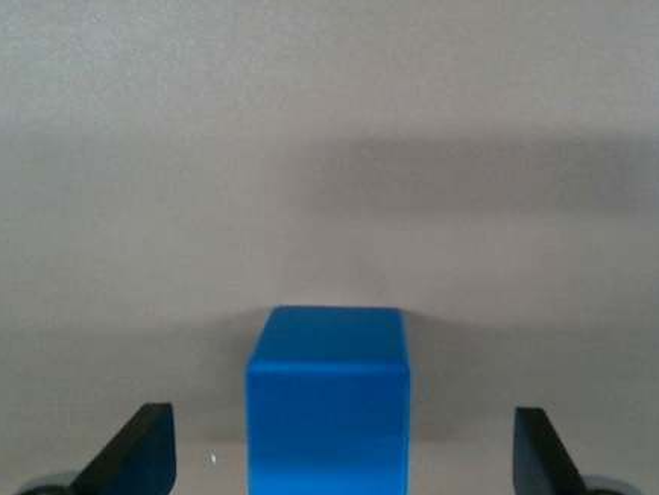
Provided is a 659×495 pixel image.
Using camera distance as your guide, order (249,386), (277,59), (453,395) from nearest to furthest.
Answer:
(249,386), (277,59), (453,395)

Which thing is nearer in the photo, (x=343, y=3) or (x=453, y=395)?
(x=343, y=3)

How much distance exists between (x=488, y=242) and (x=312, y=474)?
10.0 centimetres

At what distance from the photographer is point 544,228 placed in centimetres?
21.1

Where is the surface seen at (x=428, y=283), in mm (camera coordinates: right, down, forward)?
(38, 13, 220)

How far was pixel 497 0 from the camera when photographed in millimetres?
193

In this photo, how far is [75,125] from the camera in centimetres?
21.4

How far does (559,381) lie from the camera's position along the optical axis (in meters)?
0.226

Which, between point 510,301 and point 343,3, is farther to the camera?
point 510,301

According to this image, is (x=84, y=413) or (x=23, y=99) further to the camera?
(x=84, y=413)

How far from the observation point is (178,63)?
0.677ft

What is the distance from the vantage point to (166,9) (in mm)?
202

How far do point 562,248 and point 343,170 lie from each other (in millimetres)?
86

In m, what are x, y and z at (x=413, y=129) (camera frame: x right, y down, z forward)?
(0.030, -0.042, 0.206)

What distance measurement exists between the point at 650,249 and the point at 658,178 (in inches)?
1.07

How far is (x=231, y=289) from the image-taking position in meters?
0.226

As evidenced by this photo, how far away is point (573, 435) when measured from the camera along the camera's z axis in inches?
9.09

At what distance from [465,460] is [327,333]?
8.6cm

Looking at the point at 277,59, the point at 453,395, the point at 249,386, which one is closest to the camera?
the point at 249,386

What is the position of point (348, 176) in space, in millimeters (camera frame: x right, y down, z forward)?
(7, -26, 212)

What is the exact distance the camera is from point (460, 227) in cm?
21.4

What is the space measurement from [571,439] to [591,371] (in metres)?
0.030

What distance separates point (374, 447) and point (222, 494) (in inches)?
3.67
